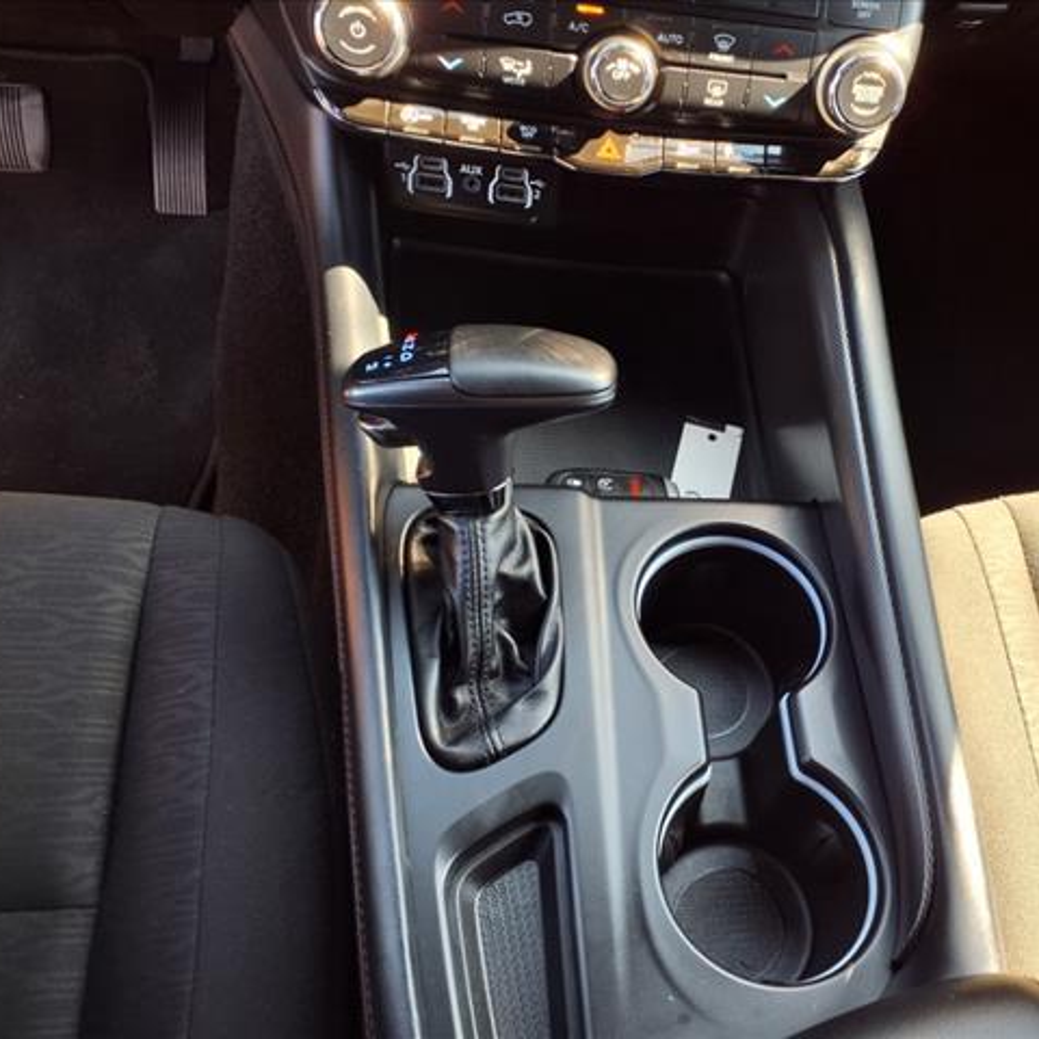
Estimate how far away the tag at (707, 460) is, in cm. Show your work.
Opposite edges: (710, 424), (696, 498)
Physical size ≈ 3.8 cm
Size in the image = √((710 − 696)² + (498 − 424)²) = 75 px
Focal length ≈ 1080 px
Distance = focal length × physical size / size in the image = 1080 × 3.8 / 75 = 54.7 cm
